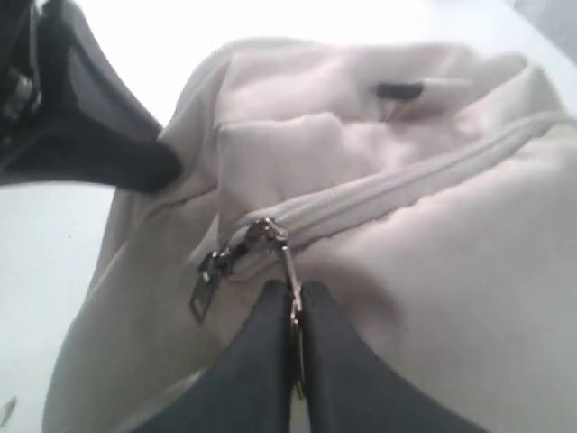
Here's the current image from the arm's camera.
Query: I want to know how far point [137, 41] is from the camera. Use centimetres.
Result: ~55.4 cm.
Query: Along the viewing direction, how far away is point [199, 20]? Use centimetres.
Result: ~60.8 cm.
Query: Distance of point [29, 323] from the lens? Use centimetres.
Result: ~31.1 cm.
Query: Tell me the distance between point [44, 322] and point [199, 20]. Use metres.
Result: ~0.444 m.
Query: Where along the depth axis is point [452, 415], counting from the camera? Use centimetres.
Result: ~6.1 cm.
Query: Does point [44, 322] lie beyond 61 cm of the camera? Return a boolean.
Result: False
